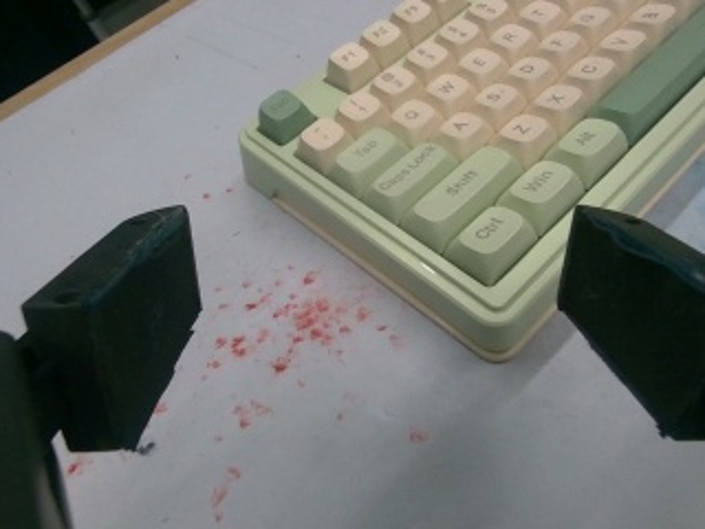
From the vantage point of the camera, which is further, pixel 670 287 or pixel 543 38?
pixel 543 38

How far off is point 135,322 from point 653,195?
0.513 ft

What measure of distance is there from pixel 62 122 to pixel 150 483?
0.276 metres

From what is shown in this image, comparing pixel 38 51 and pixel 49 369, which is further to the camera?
pixel 38 51

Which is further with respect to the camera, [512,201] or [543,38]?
[543,38]

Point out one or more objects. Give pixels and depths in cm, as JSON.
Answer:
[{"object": "keyboard", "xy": [503, 142], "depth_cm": 15.9}]

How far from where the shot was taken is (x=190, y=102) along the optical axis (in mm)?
295

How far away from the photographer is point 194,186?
24.0 centimetres

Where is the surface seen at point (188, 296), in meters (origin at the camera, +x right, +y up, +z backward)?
(-0.034, -0.007, -0.098)

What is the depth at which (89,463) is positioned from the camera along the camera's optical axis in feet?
0.522

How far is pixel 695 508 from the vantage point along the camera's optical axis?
0.360 ft

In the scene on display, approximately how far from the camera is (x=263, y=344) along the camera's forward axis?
0.559 ft

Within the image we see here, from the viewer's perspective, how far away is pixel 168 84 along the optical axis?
1.044 ft

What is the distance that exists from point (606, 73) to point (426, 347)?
0.113m

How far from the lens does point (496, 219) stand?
0.140m

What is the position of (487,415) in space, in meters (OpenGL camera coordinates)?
(0.038, -0.043, -0.135)

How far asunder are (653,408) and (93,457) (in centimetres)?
16.5

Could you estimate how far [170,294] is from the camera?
3.55 inches
